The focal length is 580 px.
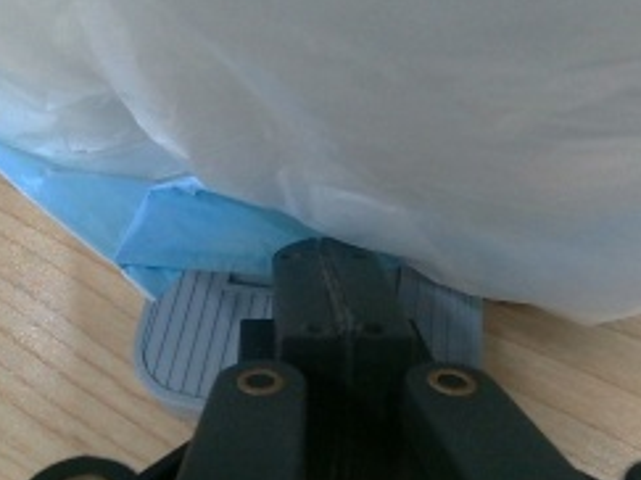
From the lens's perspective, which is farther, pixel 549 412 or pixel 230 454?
pixel 549 412

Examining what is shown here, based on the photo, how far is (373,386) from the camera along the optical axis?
7.8cm

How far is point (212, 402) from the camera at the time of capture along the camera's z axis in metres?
0.066

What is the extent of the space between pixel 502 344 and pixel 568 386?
0.015 m

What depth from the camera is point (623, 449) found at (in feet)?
0.371

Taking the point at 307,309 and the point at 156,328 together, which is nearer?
the point at 307,309

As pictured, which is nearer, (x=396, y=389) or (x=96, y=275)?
(x=396, y=389)

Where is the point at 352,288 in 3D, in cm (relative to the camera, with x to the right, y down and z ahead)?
(0.5, 0.8, 8.8)

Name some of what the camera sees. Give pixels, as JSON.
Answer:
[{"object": "white plastic bag", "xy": [439, 88]}]

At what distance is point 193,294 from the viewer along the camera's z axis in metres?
0.105

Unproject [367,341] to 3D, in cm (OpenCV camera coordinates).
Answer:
(0.6, 1.4, 7.7)

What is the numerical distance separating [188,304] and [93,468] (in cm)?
4.8

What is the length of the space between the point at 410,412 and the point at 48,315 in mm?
94

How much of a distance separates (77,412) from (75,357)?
13mm

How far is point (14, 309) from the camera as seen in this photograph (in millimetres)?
128

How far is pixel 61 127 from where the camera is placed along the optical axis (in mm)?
93

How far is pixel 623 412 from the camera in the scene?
0.118 metres

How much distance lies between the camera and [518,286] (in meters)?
0.093
